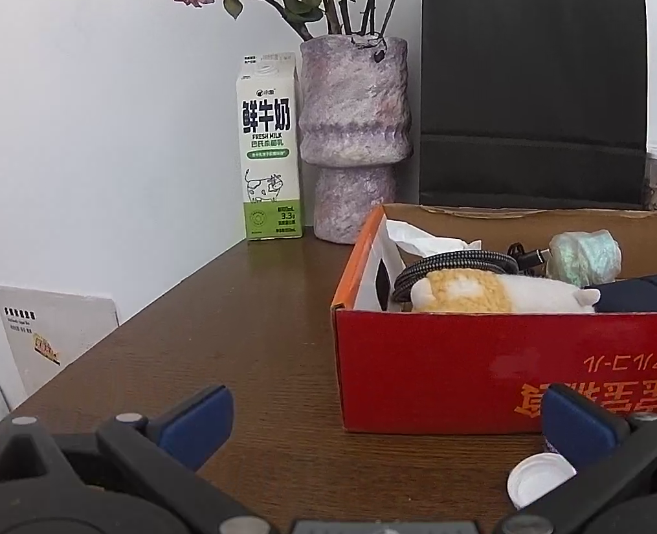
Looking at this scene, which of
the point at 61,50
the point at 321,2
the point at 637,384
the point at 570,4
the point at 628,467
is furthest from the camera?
the point at 61,50

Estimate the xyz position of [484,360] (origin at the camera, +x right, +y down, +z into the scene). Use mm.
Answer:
(70, 43, 209)

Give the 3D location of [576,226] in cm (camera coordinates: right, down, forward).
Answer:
(22.2, -3.7, 39.5)

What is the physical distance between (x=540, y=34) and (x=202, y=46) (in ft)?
1.574

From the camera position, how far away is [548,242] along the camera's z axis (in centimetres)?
40.4

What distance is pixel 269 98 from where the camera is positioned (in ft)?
1.834

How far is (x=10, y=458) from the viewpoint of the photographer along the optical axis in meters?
0.075

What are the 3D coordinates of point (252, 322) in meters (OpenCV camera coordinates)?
(-0.061, 0.044, 0.384)

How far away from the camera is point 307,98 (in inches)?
21.10

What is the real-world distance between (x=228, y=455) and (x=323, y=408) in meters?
0.063

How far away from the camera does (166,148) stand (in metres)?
0.730

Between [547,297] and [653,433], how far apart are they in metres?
0.209

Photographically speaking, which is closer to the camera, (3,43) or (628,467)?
(628,467)

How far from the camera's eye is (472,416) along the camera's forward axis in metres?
0.222

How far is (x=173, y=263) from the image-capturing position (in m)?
0.792

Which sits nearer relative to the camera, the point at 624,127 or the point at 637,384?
the point at 637,384

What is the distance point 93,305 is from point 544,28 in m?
0.890

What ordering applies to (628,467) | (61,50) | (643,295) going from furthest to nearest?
(61,50) → (643,295) → (628,467)

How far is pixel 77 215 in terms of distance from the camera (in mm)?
828

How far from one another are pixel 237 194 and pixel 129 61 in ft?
0.991

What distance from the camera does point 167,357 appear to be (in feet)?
1.095

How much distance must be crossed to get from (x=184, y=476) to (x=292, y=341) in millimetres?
275

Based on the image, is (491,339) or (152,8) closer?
(491,339)
